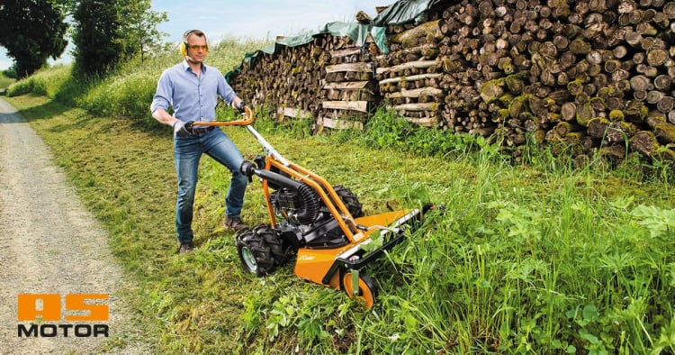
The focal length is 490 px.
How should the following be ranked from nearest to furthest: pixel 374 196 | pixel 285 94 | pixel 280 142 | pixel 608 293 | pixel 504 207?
pixel 608 293
pixel 504 207
pixel 374 196
pixel 280 142
pixel 285 94

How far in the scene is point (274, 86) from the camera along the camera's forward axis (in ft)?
37.9

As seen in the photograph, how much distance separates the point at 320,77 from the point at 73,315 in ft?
22.1

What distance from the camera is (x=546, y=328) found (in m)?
2.49

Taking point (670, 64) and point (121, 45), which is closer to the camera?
point (670, 64)

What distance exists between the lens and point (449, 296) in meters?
2.92

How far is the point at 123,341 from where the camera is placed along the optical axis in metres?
3.69

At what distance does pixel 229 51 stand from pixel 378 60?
42.2ft

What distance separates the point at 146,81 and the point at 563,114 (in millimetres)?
13858

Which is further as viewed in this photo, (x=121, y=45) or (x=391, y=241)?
(x=121, y=45)

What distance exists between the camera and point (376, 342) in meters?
2.90

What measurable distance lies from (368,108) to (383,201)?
371 cm

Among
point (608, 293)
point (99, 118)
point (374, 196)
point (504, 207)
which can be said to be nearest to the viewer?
point (608, 293)

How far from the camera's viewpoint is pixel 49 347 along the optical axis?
365 centimetres

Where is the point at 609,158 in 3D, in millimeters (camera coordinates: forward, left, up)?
(5203, -2889, 205)

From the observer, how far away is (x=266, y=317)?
11.5 feet

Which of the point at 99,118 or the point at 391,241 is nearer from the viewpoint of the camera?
the point at 391,241

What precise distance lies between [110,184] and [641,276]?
773 centimetres

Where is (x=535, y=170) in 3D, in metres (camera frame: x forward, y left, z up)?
(5.44, -2.19, 0.07)

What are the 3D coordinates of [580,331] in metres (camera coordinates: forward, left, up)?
(2.34, -1.16, -0.73)

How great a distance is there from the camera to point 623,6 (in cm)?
489

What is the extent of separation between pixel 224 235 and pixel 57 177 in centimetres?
538

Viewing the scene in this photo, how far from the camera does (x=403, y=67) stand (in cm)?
765
